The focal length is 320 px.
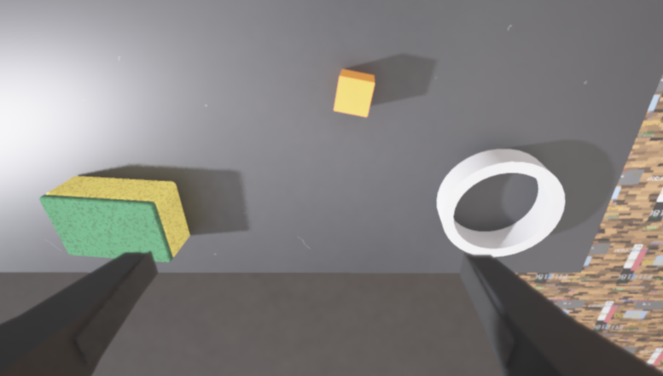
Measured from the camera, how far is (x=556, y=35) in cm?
21.1

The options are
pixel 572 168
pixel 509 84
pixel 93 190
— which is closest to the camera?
pixel 509 84

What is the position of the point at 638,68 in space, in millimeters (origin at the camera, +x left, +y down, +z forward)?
(-213, -82, 216)

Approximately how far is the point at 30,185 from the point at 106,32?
0.192m

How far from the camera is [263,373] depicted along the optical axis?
1.909 ft

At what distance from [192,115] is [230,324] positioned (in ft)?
1.791

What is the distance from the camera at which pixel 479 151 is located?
25.9 centimetres

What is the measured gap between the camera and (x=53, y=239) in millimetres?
361

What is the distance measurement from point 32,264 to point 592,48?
586 millimetres

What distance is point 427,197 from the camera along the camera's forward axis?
28.6 centimetres

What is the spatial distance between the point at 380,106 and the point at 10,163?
13.87 inches

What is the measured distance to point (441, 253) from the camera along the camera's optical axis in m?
0.317

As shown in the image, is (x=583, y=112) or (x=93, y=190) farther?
(x=93, y=190)

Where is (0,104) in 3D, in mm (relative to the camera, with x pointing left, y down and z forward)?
(284, -71, 281)

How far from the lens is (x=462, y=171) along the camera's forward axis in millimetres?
256

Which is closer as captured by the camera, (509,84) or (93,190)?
(509,84)

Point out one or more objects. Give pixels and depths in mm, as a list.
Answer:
- cube (354, 92): 221 mm
- sponge (117, 217): 281 mm

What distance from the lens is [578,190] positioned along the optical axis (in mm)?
267
